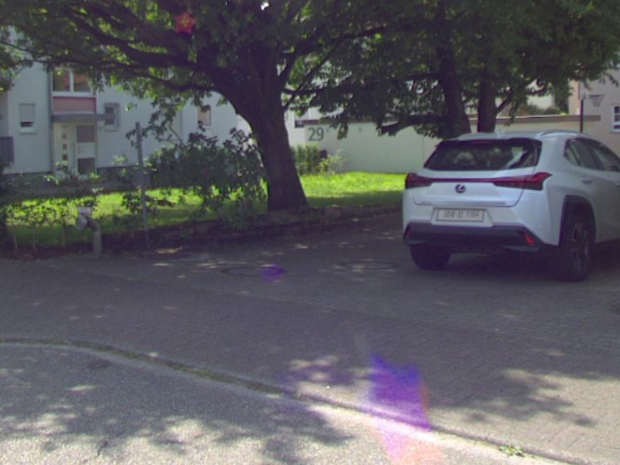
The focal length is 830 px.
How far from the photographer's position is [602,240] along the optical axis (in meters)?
8.97

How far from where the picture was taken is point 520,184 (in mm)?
8245

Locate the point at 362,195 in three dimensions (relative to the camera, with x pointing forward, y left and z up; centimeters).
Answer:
(2476, -153, 108)

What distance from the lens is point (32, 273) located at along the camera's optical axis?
9.43 metres

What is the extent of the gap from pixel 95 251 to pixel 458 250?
4766 millimetres

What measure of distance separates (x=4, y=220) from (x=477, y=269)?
6333 millimetres

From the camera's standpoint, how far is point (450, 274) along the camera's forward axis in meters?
9.16

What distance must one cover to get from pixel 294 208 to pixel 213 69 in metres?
2.76

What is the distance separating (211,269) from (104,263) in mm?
1453

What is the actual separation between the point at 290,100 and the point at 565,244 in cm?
770

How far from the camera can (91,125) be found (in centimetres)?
3045

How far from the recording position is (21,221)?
1092cm

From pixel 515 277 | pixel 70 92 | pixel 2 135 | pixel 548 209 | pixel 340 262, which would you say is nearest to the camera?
pixel 548 209

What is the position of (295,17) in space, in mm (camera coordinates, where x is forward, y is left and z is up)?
(13522, 243, 3459)

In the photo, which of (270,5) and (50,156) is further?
(50,156)

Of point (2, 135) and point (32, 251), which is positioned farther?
point (2, 135)

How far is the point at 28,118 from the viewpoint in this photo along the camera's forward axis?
28.1 meters

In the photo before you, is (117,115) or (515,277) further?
(117,115)

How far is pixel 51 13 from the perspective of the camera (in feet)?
43.2

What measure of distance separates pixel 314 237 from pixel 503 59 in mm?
7501

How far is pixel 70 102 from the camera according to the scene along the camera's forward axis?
29.6m

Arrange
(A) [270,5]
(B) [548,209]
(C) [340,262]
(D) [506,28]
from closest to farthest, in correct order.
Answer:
(B) [548,209] → (C) [340,262] → (A) [270,5] → (D) [506,28]

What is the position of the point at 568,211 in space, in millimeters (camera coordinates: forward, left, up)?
(8312, -2468, 220)
